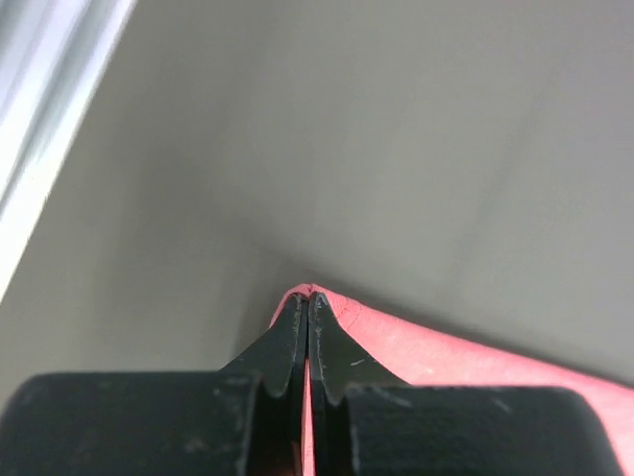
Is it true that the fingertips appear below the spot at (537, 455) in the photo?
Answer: No
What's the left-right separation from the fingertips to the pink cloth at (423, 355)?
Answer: Right by 50 mm
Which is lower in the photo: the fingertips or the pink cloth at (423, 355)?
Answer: The pink cloth at (423, 355)
